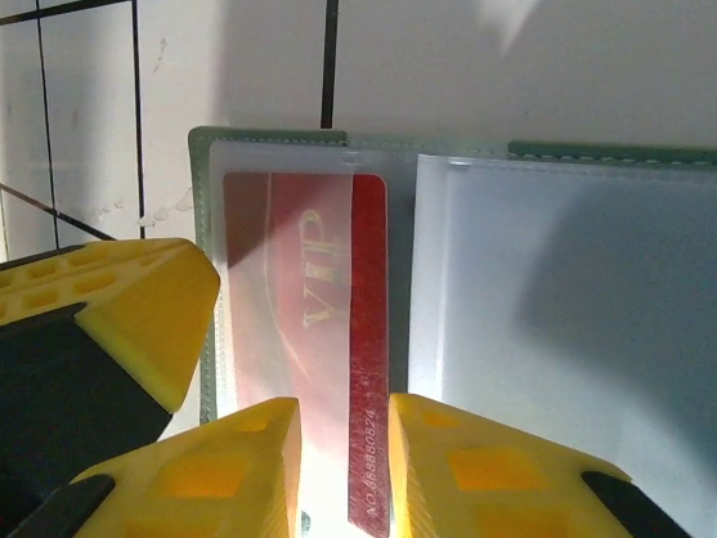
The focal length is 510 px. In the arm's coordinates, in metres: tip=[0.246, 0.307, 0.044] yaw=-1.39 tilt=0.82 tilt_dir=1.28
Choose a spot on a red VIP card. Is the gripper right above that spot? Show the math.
Red VIP card: pixel (304, 232)
Spot straight below the gripper: (414, 384)
Gap right in the picture: about -0.028 m
Gap up in the picture: about 0.032 m
Picture right, in the arm's axes = (cos(yaw), sin(yaw)) = (cos(-1.39), sin(-1.39)) = (0.180, -0.984)
Picture up, in the arm's axes = (-sin(yaw), cos(yaw)) = (0.984, 0.180)
Move = gap right * picture right + gap up * picture up = -0.028 * (0.180, -0.984) + 0.032 * (0.984, 0.180) = (0.026, 0.033) m
Goal = tip + move = (0.246, 0.307) + (0.026, 0.033) = (0.272, 0.340) m
Length of the move = sqrt(0.026^2 + 0.033^2) = 0.042 m
Lined up (within 0.02 m)? 0.042 >= 0.02, so no
